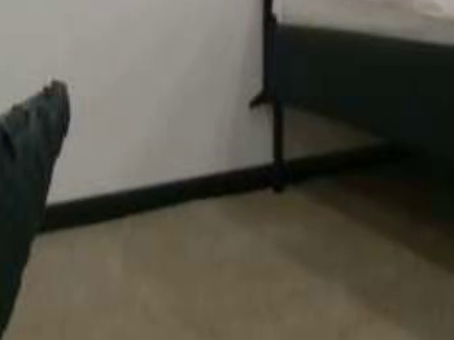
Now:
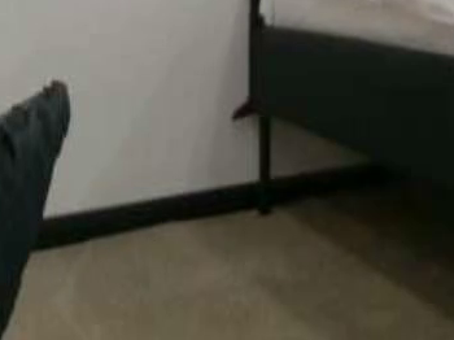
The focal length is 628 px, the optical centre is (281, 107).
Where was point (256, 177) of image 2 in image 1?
[271, 159]
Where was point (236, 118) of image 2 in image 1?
[252, 107]
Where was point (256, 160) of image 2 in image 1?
[270, 144]
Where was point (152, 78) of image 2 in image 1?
[179, 73]
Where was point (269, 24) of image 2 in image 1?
[281, 22]
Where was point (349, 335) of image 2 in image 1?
[359, 282]
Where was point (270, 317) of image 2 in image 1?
[291, 271]
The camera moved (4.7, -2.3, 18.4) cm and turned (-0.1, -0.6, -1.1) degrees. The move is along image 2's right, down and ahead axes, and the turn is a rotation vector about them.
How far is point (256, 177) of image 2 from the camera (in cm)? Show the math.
Match in image 1: (271, 159)
Lens distortion: small, but non-square pixels can throw off triangulation
Estimated depth ≈ 151.1 cm
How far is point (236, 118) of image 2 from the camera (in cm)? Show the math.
Match in image 1: (252, 107)
Lens distortion: small
Corrected for the turn = (252, 107) rotated by (0.1, 0.6, 1.1) degrees = (259, 105)
Disparity in x = 259 - 236 = 23 px
Pixels from centre = 259 - 281 = -22 px
Depth = (focal length × move right - pixels from centre × move ahead) / disparity = (628 × 4.7 - (-22) × 18.4) / 23 = (2951.6 - (-404.8)) / 23 = 3356.4 / 23 = 145.9 cm
